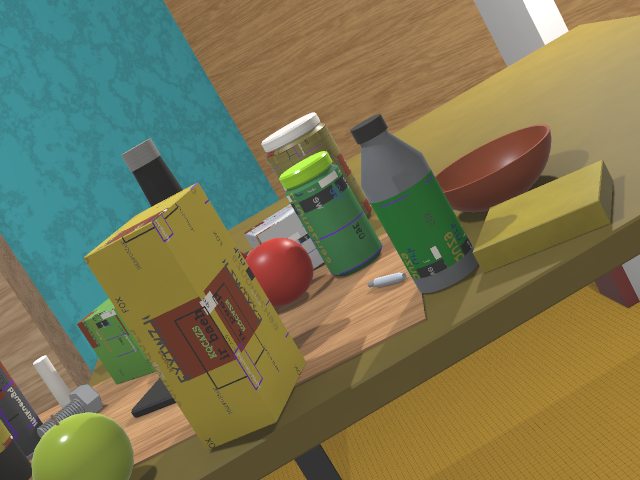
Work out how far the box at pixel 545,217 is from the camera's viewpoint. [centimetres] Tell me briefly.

Roughly 76.1 centimeters from the viewpoint.

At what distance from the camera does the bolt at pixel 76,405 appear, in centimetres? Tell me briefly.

About 101.6 centimeters.

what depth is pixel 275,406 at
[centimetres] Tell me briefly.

Maybe 72.7 centimeters.

